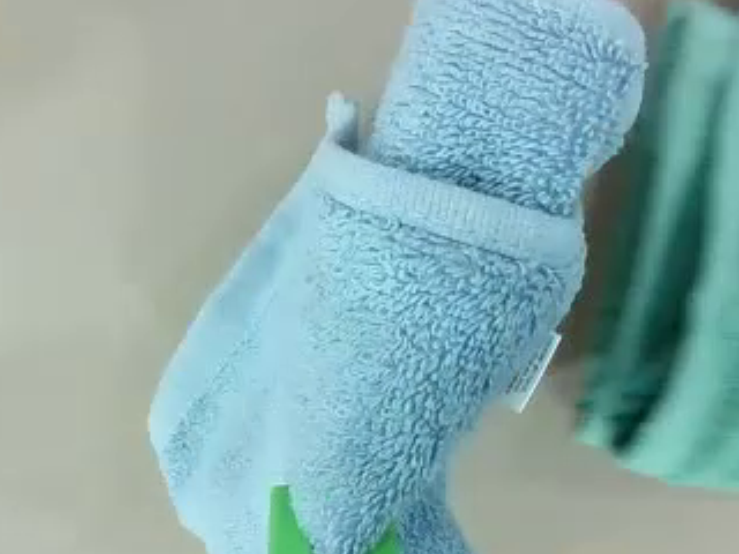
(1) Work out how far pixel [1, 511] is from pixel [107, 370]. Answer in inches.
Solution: 4.6
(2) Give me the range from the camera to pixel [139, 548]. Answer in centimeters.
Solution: 38.2
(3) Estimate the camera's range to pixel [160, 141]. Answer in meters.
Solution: 0.328
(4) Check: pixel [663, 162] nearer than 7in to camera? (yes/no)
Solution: no
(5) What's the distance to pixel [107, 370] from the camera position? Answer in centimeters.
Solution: 36.1
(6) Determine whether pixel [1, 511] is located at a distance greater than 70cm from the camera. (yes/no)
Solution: no
